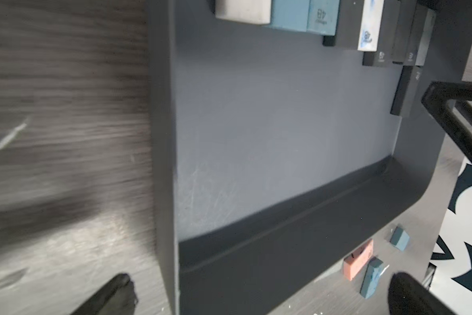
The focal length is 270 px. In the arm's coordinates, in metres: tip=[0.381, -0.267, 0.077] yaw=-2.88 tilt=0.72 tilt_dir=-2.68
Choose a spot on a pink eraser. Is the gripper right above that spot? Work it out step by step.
Pink eraser: at (362, 260)
Going straight down, the gripper lands at: (183, 214)
Gap right in the image ~ 0.200 m
Gap up in the image ~ -0.143 m
Image right, in the arm's axes = (cos(yaw), sin(yaw)) = (cos(-2.88), sin(-2.88)) = (-0.966, -0.259)
Image up, in the arm's axes = (-sin(yaw), cos(yaw)) = (0.259, -0.966)
Move = gap right * image right + gap up * image up = 0.200 * (-0.966, -0.259) + (-0.143) * (0.259, -0.966) = (-0.230, 0.086) m
Target = tip + move = (0.381, -0.267) + (-0.230, 0.086) = (0.151, -0.181) m
Distance to move = sqrt((-0.230)**2 + 0.086**2) = 0.246 m
Lined up (within 0.02 m)? 0.246 >= 0.02, so no
